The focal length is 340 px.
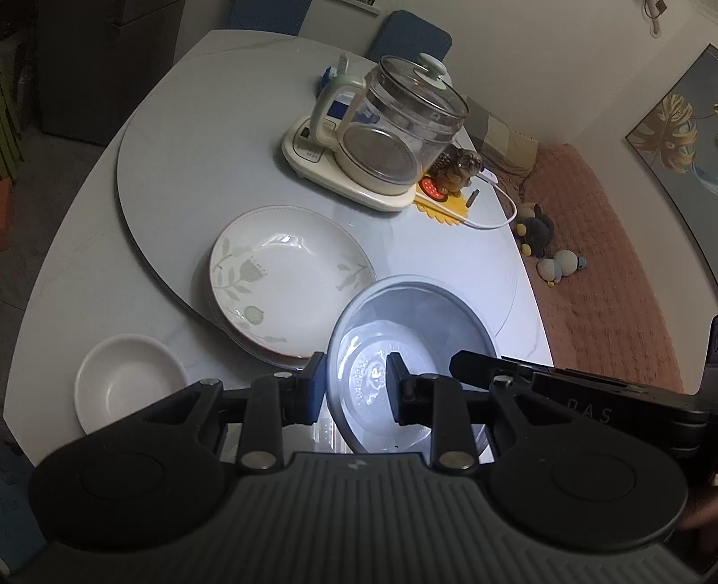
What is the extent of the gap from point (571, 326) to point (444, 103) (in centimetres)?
137.4

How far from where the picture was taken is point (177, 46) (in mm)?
1260

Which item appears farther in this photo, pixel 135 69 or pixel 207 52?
pixel 135 69

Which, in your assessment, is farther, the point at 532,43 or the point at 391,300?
the point at 532,43

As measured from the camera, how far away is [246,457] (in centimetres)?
6.1

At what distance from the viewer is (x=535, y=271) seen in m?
1.420

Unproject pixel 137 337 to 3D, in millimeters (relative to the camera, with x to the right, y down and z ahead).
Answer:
(-202, 51, 262)

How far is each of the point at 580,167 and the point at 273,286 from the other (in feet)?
6.488

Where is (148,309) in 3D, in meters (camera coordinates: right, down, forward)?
(-0.228, 0.030, 0.321)

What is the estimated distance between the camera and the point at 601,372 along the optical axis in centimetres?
116.2

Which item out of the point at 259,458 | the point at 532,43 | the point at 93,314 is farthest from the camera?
the point at 532,43

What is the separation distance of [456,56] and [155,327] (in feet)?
5.941

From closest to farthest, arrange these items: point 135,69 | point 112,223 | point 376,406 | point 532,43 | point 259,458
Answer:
point 259,458, point 376,406, point 112,223, point 135,69, point 532,43

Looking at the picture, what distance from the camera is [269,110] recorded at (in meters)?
0.559

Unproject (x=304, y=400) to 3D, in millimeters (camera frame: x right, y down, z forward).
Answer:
(-17, 40, 109)

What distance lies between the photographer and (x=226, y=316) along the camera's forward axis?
0.932 feet

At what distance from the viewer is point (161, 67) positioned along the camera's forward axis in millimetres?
1250

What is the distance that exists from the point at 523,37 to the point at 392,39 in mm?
717

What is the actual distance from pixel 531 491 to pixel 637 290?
1.693 meters

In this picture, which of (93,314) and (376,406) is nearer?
(376,406)

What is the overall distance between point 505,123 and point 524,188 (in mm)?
411

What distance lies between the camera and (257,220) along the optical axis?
0.358 m

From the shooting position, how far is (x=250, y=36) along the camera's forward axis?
74.7 centimetres
